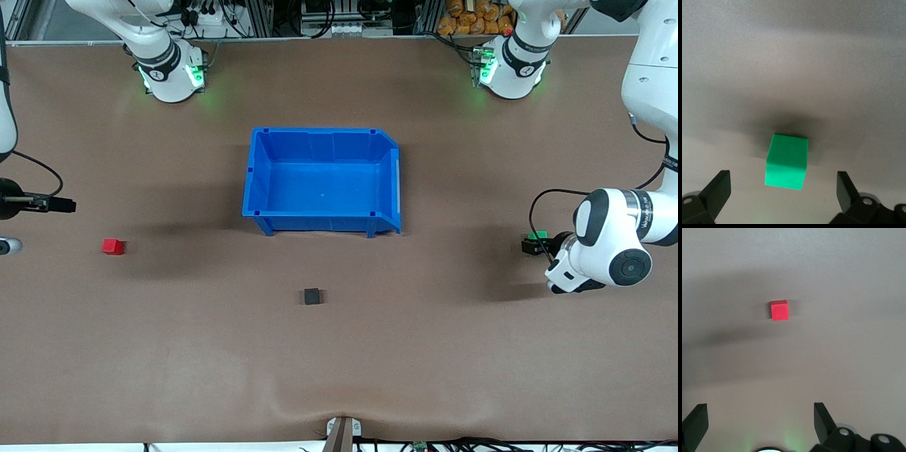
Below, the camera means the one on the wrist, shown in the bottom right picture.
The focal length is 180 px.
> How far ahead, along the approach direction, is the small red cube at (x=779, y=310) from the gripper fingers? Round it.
The small red cube at (x=779, y=310): 23 centimetres.
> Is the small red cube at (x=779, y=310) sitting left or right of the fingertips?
That's right.
